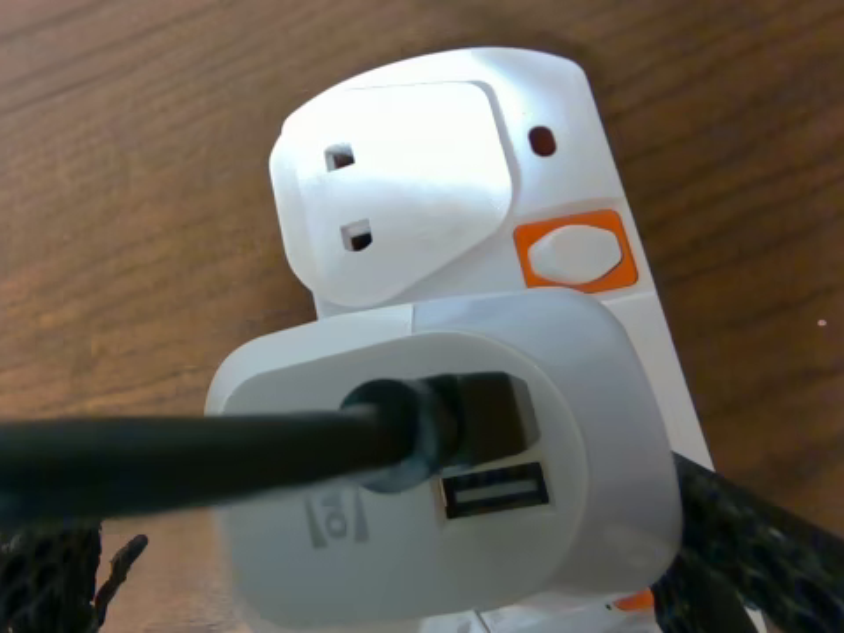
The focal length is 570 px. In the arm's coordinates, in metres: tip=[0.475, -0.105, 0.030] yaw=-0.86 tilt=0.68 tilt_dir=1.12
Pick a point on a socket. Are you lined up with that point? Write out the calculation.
Socket: pixel (396, 159)
Spot straight below the gripper: (338, 523)
Offset right in the picture ≈ 0.009 m
Offset up in the picture ≈ 0.069 m
Picture right, in the arm's axes = (cos(yaw), sin(yaw)) = (cos(-0.86), sin(-0.86)) = (0.652, -0.758)
Picture up, in the arm's axes = (-sin(yaw), cos(yaw)) = (0.758, 0.652)
Move = offset right · picture right + offset up · picture up = 0.009 · (0.652, -0.758) + 0.069 · (0.758, 0.652) = (0.058, 0.038) m
Target = tip + move = (0.475, -0.105) + (0.058, 0.038) = (0.533, -0.067) m
Length of the move = √(0.058² + 0.038²) = 0.069 m
Lined up (within 0.02 m)? 0.069 ≥ 0.02, so no
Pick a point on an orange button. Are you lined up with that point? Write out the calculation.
Orange button: pixel (575, 255)
Spot straight below the gripper: (338, 523)
Offset right in the picture ≈ 0.041 m
Offset up in the picture ≈ 0.048 m
Picture right, in the arm's axes = (cos(yaw), sin(yaw)) = (cos(-0.86), sin(-0.86)) = (0.652, -0.758)
Picture up, in the arm's axes = (-sin(yaw), cos(yaw)) = (0.758, 0.652)
Move = offset right · picture right + offset up · picture up = 0.041 · (0.652, -0.758) + 0.048 · (0.758, 0.652) = (0.063, 0.000) m
Target = tip + move = (0.475, -0.105) + (0.063, 0.000) = (0.538, -0.105) m
Length of the move = √(0.063² + 0.000²) = 0.063 m
Lined up (within 0.02 m)? 0.063 ≥ 0.02, so no
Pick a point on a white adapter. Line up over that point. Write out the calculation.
White adapter: pixel (433, 466)
Spot straight below the gripper: (338, 523)
Offset right in the picture ≈ 0.025 m
Offset up in the picture ≈ 0.013 m
Picture right, in the arm's axes = (cos(yaw), sin(yaw)) = (cos(-0.86), sin(-0.86)) = (0.652, -0.758)
Picture up, in the arm's axes = (-sin(yaw), cos(yaw)) = (0.758, 0.652)
Move = offset right · picture right + offset up · picture up = 0.025 · (0.652, -0.758) + 0.013 · (0.758, 0.652) = (0.026, -0.010) m
Target = tip + move = (0.475, -0.105) + (0.026, -0.010) = (0.501, -0.115) m
Length of the move = √(0.026² + (-0.010)²) = 0.028 m
Lined up already (within 0.02 m)? 0.028 ≥ 0.02, so no
